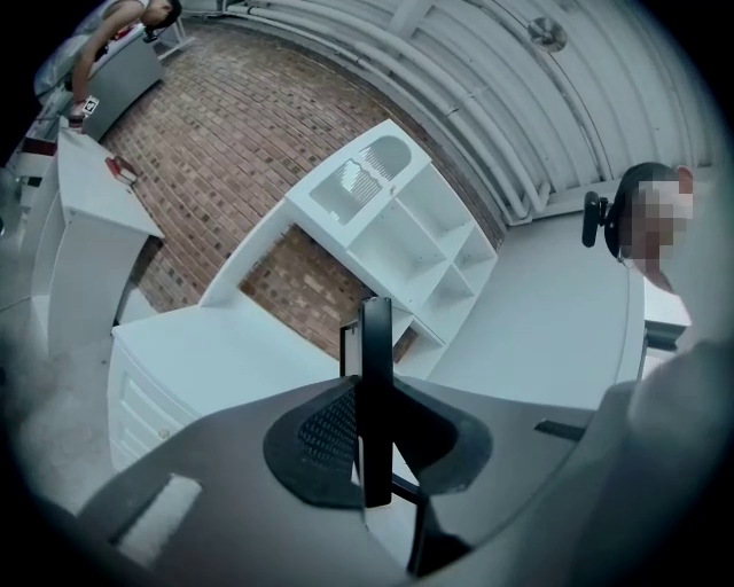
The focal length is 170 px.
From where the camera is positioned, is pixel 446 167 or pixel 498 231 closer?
pixel 446 167

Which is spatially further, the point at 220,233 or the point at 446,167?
the point at 446,167

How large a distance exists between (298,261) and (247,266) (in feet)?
0.788

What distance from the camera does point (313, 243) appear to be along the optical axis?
2.591 feet

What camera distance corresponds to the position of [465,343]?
786 millimetres

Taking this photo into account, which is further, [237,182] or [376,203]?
[237,182]

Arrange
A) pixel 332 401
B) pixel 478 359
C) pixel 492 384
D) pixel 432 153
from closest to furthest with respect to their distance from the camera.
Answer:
pixel 332 401 < pixel 492 384 < pixel 478 359 < pixel 432 153

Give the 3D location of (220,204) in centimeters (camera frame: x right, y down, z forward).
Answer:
(-72.1, -43.3, 63.1)

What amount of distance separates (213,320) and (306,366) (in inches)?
15.64

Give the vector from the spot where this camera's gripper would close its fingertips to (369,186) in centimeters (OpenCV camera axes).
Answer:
(-0.8, -41.9, 42.3)

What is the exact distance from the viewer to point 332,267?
2.714 ft

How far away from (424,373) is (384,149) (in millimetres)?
976

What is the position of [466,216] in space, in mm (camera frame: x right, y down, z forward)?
(531, -431, 840)

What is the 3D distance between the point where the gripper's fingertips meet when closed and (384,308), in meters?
0.046

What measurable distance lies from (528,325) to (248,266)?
1.269m

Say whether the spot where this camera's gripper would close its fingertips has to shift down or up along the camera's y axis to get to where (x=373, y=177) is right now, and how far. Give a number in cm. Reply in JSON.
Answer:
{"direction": "up", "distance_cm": 45.6}

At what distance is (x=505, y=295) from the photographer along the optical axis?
840 millimetres

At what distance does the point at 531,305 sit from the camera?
0.705 metres

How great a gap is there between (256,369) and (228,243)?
2.017 ft

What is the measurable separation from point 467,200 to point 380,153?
0.930 meters

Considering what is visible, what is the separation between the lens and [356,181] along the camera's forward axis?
1.702 ft

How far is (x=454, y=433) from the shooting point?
1.94 inches

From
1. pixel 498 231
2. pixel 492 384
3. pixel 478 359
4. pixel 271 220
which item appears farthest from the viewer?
pixel 498 231

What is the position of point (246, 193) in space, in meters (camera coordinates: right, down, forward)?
(-0.598, -0.488, 0.664)

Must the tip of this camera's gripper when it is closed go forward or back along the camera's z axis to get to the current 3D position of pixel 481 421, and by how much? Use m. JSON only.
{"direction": "back", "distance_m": 0.060}

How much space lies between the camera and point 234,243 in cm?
67.7

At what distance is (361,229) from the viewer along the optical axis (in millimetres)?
529
